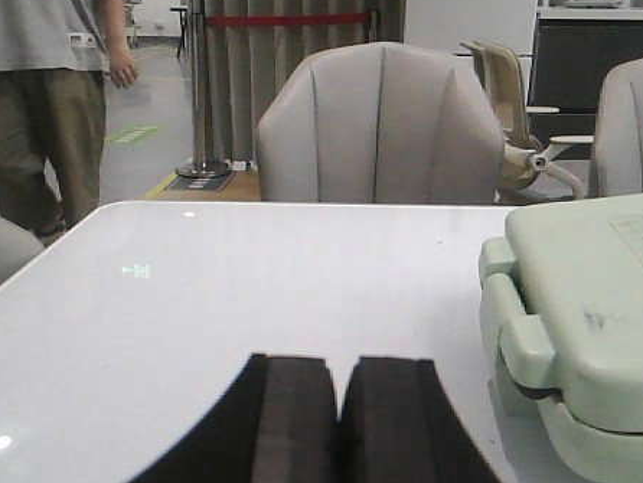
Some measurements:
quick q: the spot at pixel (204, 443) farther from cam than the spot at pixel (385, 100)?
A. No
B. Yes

A

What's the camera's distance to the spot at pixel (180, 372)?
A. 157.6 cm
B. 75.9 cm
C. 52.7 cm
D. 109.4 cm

C

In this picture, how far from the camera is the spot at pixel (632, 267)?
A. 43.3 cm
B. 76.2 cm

A

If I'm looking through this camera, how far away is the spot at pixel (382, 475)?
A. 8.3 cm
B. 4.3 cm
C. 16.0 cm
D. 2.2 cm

A

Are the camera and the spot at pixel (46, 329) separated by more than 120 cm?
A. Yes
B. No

B

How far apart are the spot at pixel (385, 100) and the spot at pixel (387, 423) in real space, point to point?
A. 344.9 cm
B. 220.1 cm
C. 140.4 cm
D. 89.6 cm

C

